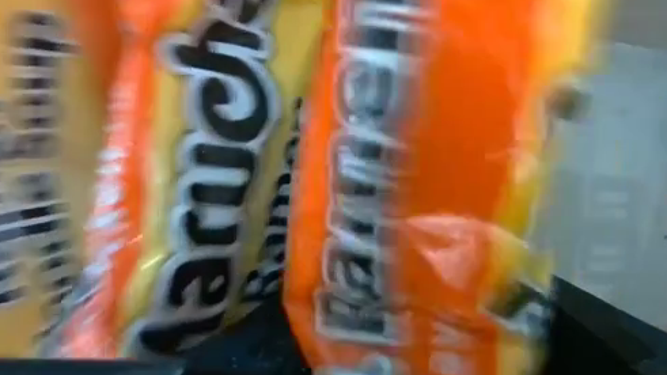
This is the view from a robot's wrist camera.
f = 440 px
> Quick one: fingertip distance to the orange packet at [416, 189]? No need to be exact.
5 cm
